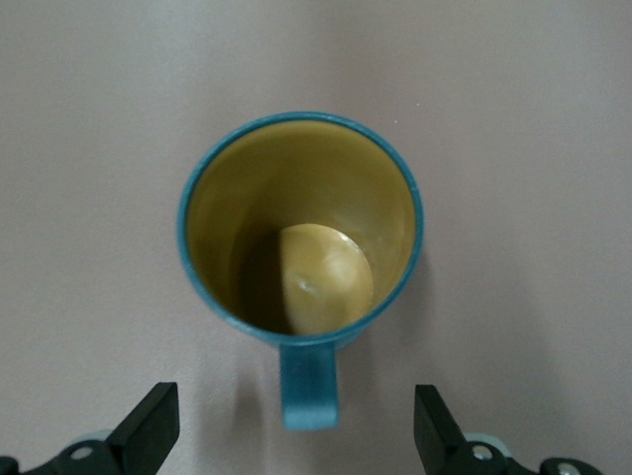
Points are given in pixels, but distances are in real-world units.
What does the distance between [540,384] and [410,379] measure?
0.068 m

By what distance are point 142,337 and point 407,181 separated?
0.523ft

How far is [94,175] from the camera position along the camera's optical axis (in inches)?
9.76

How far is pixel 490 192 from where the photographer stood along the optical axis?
24.5cm

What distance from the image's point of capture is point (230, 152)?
0.149 metres

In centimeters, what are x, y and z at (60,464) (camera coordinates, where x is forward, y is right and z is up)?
(10.0, -6.4, -5.7)

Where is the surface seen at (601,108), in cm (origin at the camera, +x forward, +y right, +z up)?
(26.9, 19.6, 8.8)

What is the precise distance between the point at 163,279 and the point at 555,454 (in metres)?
0.221

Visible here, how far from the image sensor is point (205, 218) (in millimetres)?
159

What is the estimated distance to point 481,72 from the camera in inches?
11.04

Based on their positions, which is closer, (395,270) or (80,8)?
(395,270)

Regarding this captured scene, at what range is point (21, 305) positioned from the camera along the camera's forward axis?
0.715ft

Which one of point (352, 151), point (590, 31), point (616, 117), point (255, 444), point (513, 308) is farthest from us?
point (590, 31)

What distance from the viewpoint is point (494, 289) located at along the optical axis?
0.728 feet

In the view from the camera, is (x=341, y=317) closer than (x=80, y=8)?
Yes

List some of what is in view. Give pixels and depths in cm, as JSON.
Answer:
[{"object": "handle", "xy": [308, 386], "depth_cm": 15.2}]

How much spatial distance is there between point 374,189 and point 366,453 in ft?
0.416

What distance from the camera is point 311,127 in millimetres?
152
